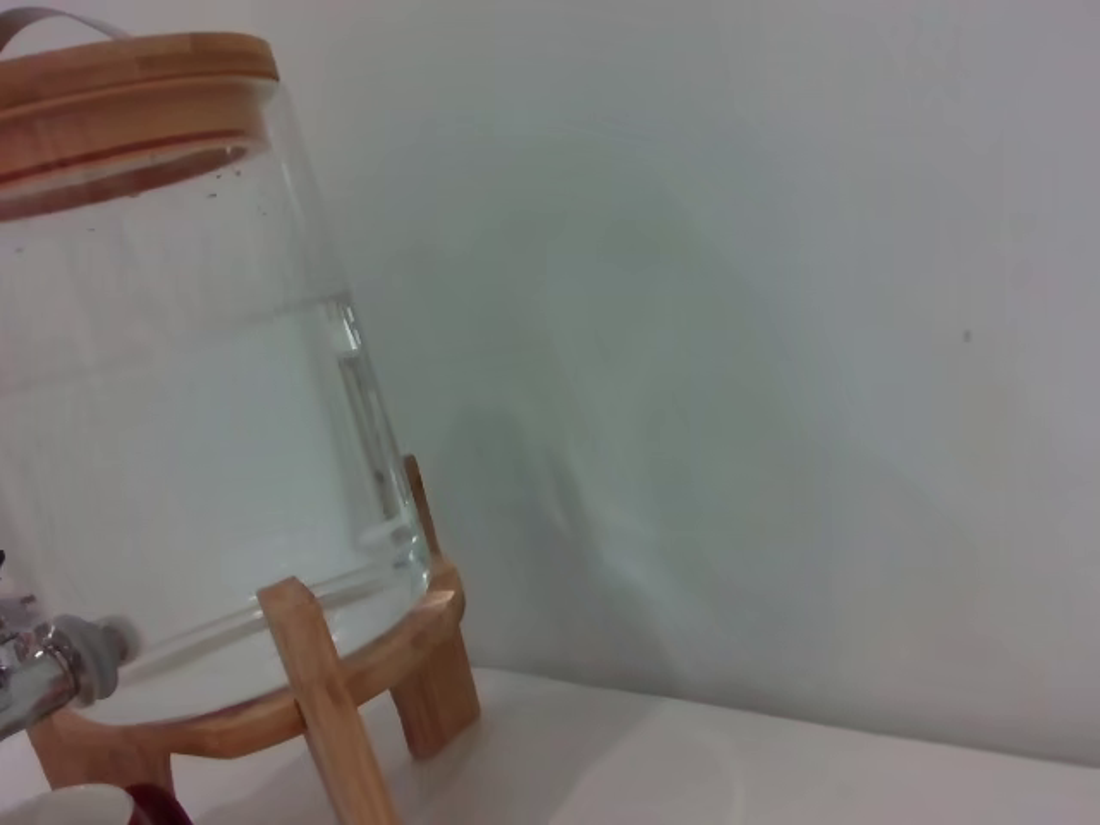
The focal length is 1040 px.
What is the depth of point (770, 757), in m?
0.442
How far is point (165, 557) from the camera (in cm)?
35.9
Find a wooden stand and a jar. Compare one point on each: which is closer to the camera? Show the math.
Wooden stand: at (418, 662), depth ≈ 39.2 cm
Jar: at (200, 454), depth ≈ 35.4 cm
Compare the depths: 35.4 < 39.2
Answer: jar
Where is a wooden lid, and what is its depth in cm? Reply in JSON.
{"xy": [116, 119], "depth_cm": 32.7}
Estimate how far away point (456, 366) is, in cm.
53.0
